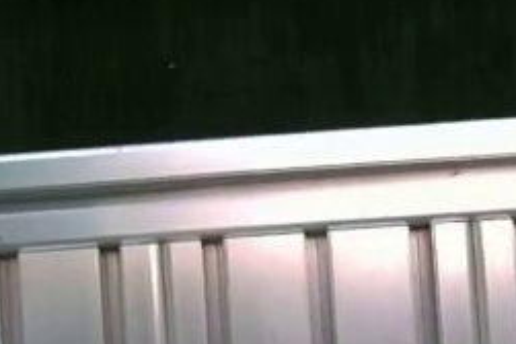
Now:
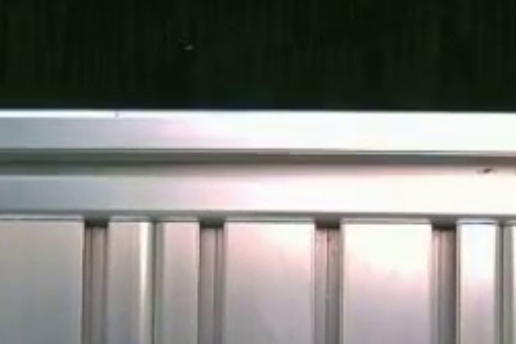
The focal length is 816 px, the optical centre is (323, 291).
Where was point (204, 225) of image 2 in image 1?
[205, 242]
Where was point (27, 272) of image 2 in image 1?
[51, 295]
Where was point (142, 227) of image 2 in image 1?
[151, 248]
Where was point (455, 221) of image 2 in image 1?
[429, 221]
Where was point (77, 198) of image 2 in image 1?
[90, 227]
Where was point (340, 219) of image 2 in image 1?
[326, 227]
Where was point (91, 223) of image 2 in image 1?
[104, 248]
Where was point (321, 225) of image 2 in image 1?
[310, 234]
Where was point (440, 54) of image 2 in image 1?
[416, 54]
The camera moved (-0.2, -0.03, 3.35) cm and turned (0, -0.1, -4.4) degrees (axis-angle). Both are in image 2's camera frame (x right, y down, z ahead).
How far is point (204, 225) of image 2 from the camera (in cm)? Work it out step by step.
Match in image 1: (205, 242)
Lens distortion: small
Without the rotation = (205, 242) rotated by (0, 0.1, 4.4) degrees = (211, 233)
Disparity in y = 233 - 225 = 8 px, too small to triangulate
Depth ≈ 28.1 cm
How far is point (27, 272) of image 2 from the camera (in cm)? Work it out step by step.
Match in image 1: (51, 295)
Lens distortion: small
Without the rotation = (51, 295) rotated by (0, 0.1, 4.4) degrees = (53, 274)
Disparity in x = 53 - 27 = 26 px
Pixels from centre = 53 - 323 = -270 px
Depth = (focal length · move right - pixels from centre · move ahead) / disparity = (816 · (-0.2) - (-270) · 3.35) / 26 = (-163.2 - (-904.5)) / 26 = 741.3 / 26 = 28.5 cm
